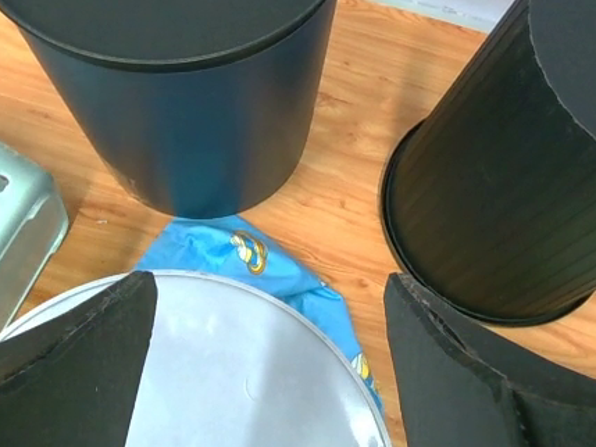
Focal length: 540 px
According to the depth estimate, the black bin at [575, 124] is 27.7 centimetres from the camera.
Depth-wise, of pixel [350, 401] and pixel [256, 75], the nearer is pixel [350, 401].
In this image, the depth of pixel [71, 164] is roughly 54.0 centimetres.
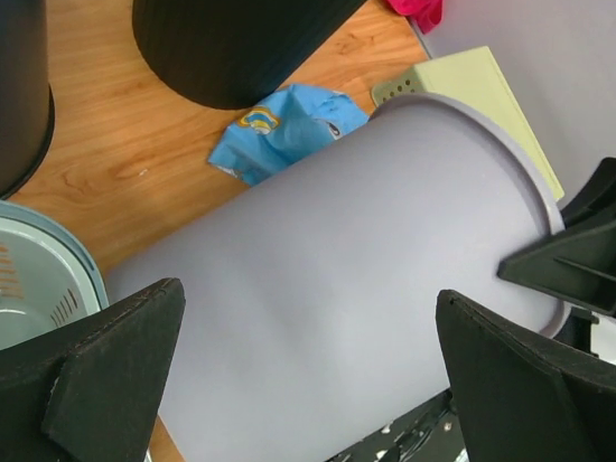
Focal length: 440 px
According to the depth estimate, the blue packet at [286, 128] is 49.6 centimetres from the camera.
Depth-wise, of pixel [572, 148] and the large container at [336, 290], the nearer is the large container at [336, 290].
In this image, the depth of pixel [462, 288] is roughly 26.8 centimetres.
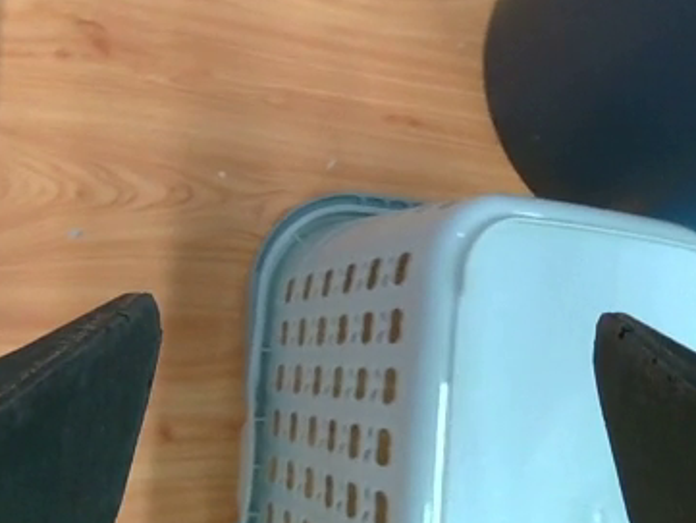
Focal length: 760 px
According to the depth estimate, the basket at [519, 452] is 26.8 centimetres from the camera.
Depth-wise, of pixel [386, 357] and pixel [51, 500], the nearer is pixel [51, 500].
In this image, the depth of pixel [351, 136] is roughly 44.7 centimetres.
